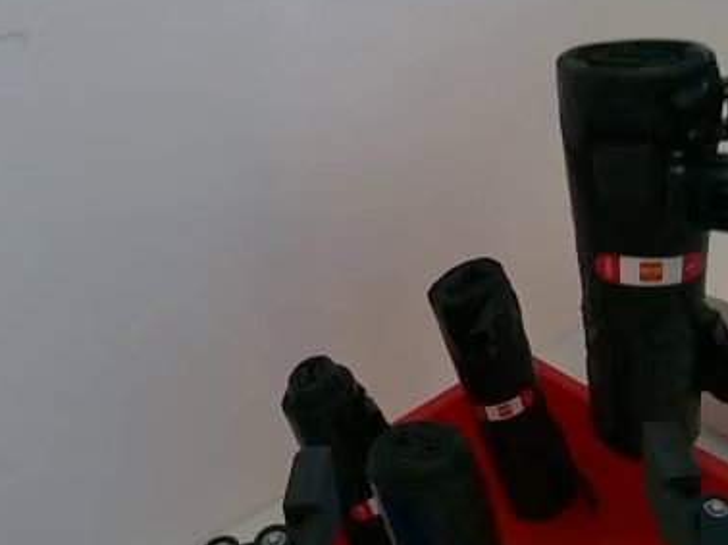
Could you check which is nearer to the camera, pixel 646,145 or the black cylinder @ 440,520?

pixel 646,145

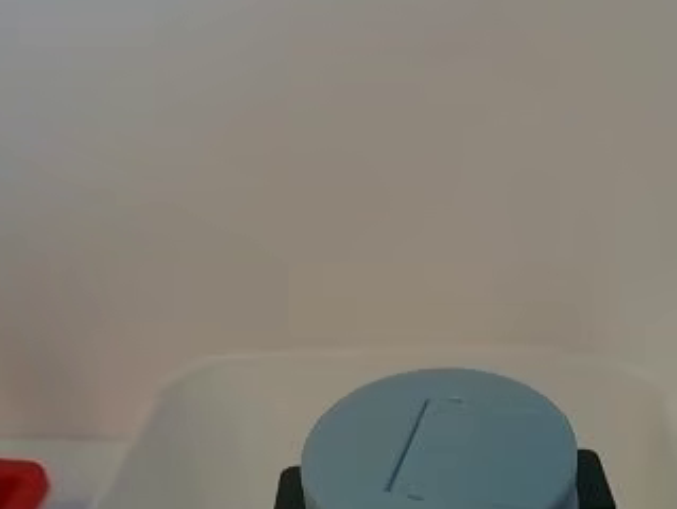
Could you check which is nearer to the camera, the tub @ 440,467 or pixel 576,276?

the tub @ 440,467

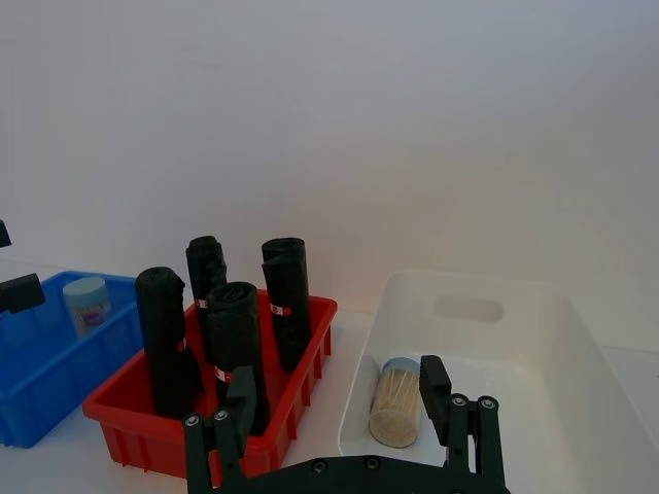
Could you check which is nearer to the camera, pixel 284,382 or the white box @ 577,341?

the white box @ 577,341

